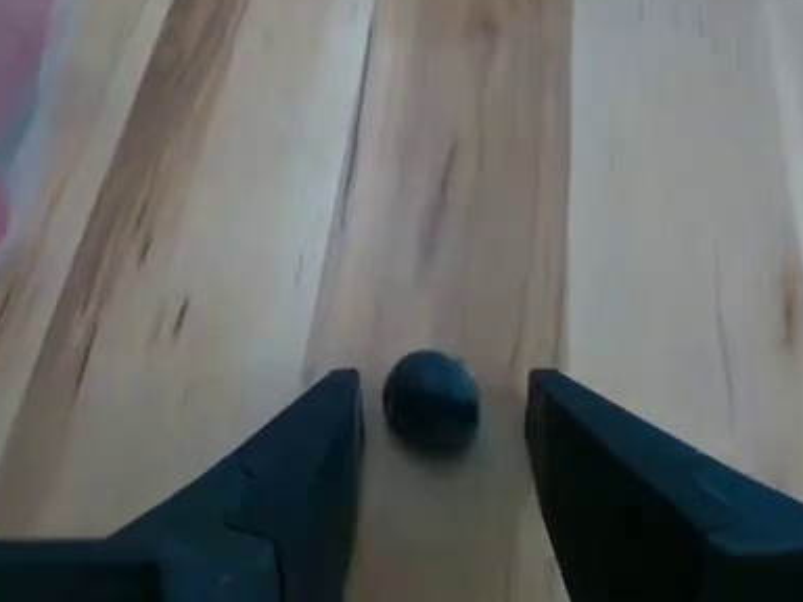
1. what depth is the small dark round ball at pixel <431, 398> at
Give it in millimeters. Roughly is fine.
107 mm
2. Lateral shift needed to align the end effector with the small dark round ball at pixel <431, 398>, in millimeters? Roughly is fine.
left by 3 mm
